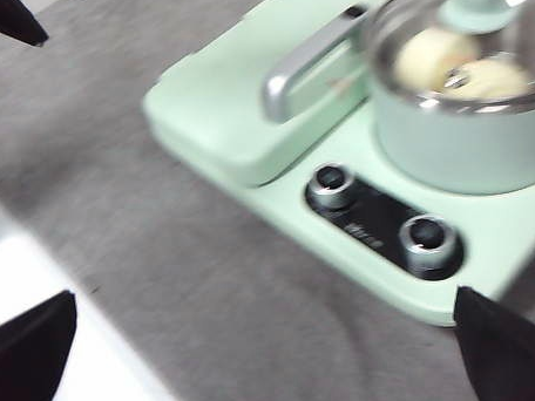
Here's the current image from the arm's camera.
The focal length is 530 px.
- Lateral shift needed to align the end effector with the handle near [285, 74]?
- right: 16 millimetres
- Estimate depth: the handle near [285, 74].
- around 427 millimetres
